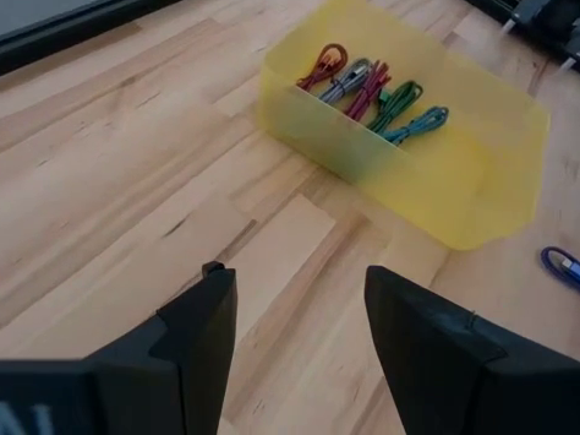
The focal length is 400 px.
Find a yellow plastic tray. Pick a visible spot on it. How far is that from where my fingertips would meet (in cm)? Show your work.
Where the fingertips would meet: at (308, 287), depth: about 11.0 cm
Yellow plastic tray: at (483, 152), depth: about 43.9 cm
Forward = object depth - fingertip depth = 43.9 - 11.0 = 32.9 cm
Right of the fingertips: about 22.7 cm
Down from the fingertips: about -9.3 cm
Total distance = sqrt(forward^2 + right^2 + down^2) = sqrt(32.9^2 + 22.7^2 + (-9.3)^2) = 41.0 cm
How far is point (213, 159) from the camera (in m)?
0.35
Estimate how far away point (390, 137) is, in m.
0.40
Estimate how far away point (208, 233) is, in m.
0.31
